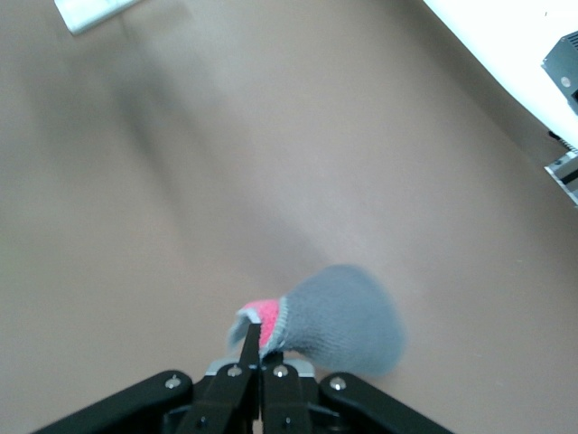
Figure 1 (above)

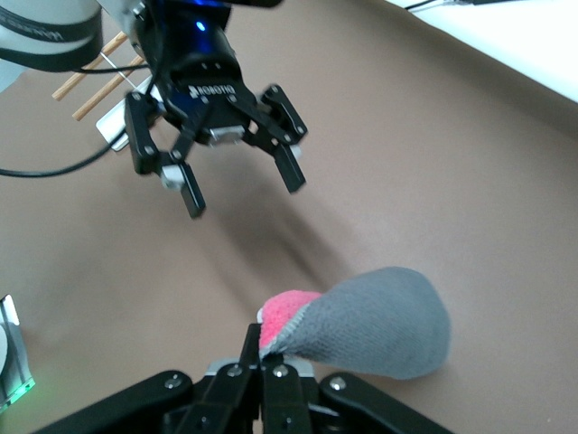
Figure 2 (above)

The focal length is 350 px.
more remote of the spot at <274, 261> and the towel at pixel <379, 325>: spot at <274, 261>
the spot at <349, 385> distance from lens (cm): 10.8
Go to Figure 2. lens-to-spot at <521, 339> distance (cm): 42.4
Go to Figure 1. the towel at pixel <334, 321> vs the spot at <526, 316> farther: spot at <526, 316>
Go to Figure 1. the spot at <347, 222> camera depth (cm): 53.3
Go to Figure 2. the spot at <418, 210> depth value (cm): 51.7
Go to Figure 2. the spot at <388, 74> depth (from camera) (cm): 62.4
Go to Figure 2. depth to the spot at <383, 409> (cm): 9.7
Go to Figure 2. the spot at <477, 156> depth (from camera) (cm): 52.4
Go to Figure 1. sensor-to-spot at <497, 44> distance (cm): 58.9
